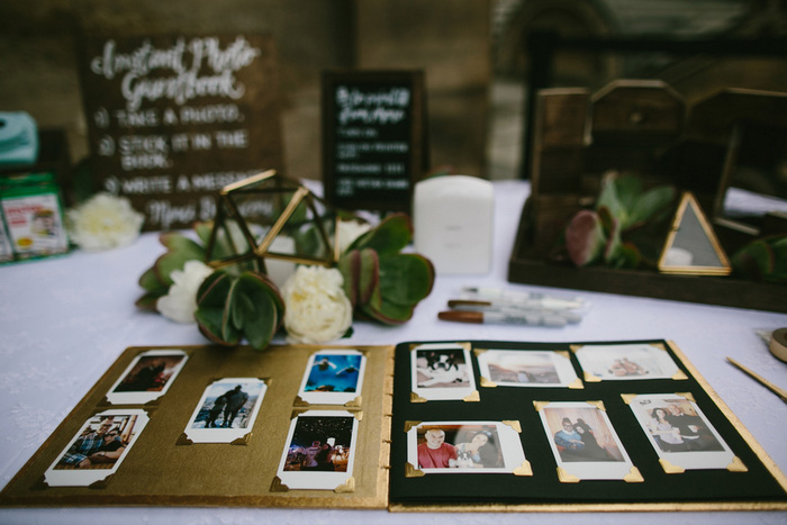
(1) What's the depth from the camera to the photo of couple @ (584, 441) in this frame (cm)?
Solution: ~47.6 cm.
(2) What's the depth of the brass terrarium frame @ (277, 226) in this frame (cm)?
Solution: ~60.7 cm.
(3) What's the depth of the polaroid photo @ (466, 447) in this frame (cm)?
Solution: ~47.5 cm.
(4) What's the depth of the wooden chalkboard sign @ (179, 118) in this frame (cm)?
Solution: ~85.9 cm.
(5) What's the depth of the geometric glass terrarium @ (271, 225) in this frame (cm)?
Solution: ~61.4 cm.
